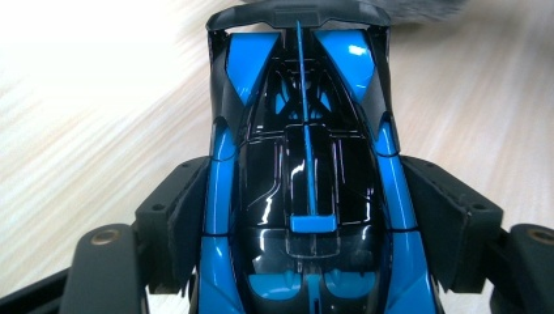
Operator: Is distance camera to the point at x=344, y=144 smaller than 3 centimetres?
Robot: Nope.
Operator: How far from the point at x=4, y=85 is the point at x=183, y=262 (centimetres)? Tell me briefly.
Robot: 19.0 centimetres
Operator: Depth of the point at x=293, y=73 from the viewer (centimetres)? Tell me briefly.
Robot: 9.5 centimetres or so.
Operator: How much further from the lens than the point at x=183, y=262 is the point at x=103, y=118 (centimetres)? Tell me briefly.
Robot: Around 9.8 centimetres, I think.
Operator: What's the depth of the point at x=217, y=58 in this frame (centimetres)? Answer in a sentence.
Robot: It's 10.1 centimetres away.
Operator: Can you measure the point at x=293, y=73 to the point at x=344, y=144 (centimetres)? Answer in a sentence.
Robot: They're about 3.0 centimetres apart.
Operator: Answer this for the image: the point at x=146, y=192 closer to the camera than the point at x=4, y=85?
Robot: Yep.
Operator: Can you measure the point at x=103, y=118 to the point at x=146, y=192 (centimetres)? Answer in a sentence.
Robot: That's roughly 5.7 centimetres.
